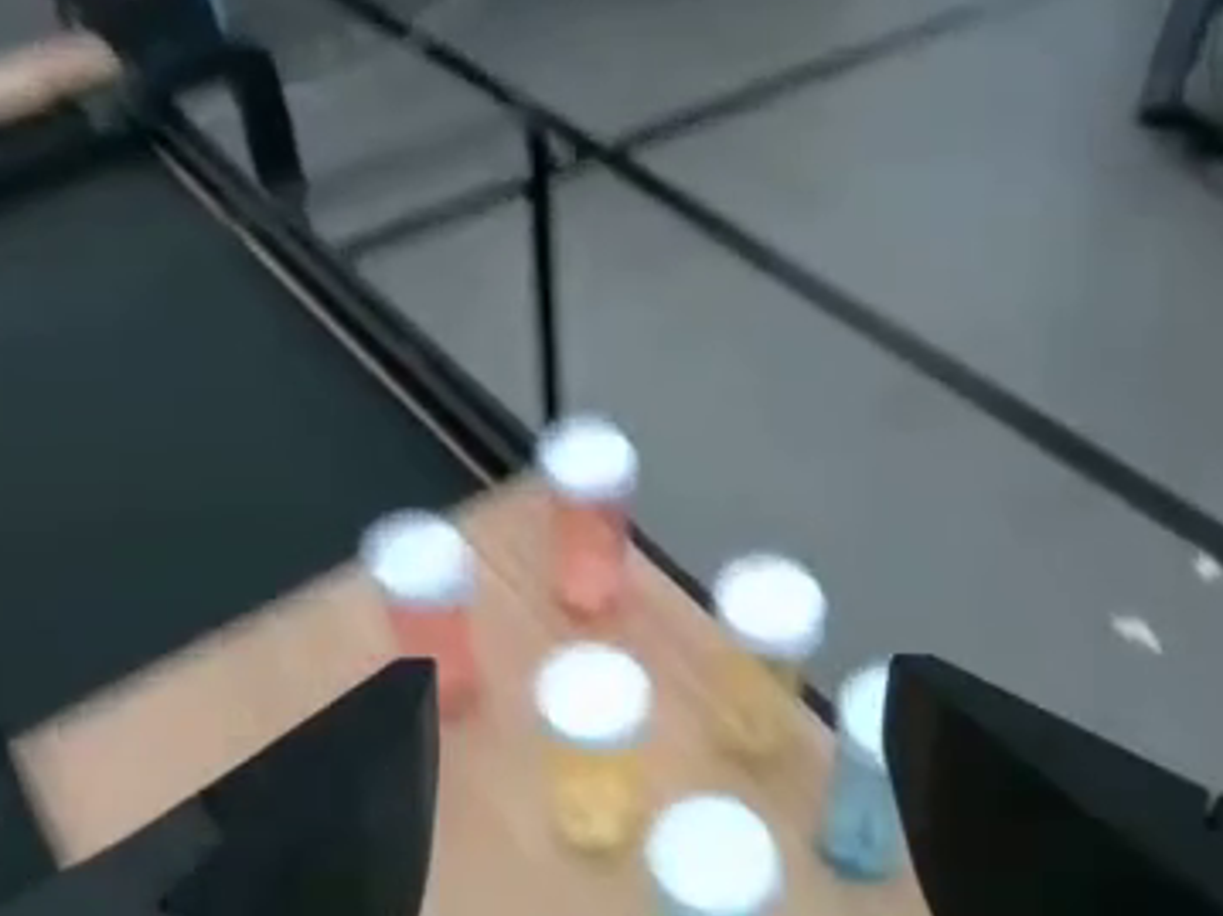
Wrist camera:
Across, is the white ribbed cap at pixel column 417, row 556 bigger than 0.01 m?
Yes.
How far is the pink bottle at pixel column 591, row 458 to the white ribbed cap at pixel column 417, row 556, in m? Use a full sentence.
The estimated distance from the white ribbed cap at pixel column 417, row 556 to the pink bottle at pixel column 591, row 458 is 0.059 m.
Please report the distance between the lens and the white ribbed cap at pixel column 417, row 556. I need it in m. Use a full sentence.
Seen from the camera, the white ribbed cap at pixel column 417, row 556 lies at a depth of 0.290 m.
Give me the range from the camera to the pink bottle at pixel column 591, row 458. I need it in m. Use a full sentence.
The range from the camera to the pink bottle at pixel column 591, row 458 is 0.313 m.
